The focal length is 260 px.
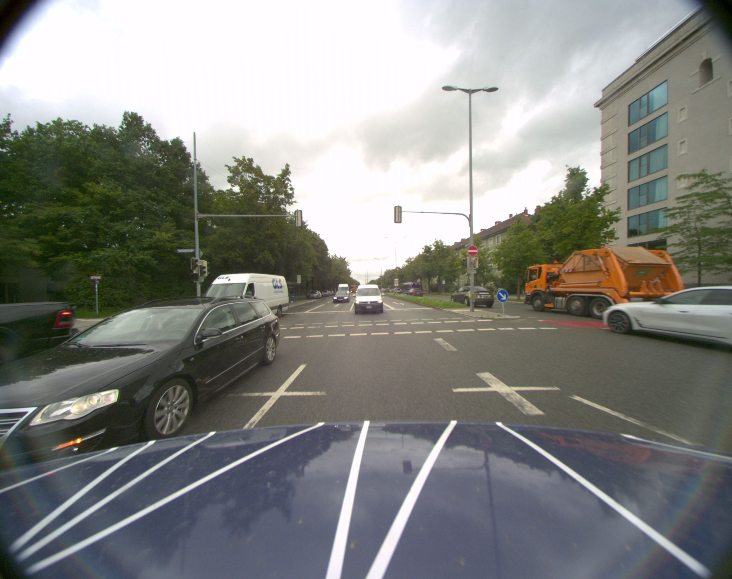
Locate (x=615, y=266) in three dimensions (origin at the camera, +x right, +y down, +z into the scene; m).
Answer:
(10.90, -1.13, 11.29)

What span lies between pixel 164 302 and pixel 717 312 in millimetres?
28702

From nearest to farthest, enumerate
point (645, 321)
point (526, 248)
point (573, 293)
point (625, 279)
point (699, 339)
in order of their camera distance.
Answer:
point (699, 339), point (645, 321), point (625, 279), point (573, 293), point (526, 248)

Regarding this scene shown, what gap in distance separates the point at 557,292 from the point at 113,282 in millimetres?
26957

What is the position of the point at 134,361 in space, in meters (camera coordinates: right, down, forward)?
(-2.67, 0.79, 2.94)

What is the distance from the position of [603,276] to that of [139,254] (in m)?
27.2

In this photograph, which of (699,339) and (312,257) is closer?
(699,339)

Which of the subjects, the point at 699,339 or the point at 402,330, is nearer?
the point at 699,339

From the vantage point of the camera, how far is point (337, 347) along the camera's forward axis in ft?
24.0

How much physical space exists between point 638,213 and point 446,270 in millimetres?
25963

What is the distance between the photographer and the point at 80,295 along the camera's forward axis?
16.0 meters

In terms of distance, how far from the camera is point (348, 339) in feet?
27.7

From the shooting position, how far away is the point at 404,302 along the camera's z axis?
1036 inches

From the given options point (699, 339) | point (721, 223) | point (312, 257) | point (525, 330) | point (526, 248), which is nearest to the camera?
point (699, 339)

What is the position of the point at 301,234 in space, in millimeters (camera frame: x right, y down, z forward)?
(-8115, -7104, 31688)

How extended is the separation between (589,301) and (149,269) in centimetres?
2861

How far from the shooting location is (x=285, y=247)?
26.9 m

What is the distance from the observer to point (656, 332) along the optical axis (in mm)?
6796

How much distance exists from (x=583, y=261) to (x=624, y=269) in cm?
224

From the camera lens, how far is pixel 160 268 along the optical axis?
2037 centimetres

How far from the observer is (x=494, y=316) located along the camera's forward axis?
13.2 m

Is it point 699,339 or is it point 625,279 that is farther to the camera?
point 625,279

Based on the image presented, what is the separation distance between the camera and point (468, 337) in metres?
8.13
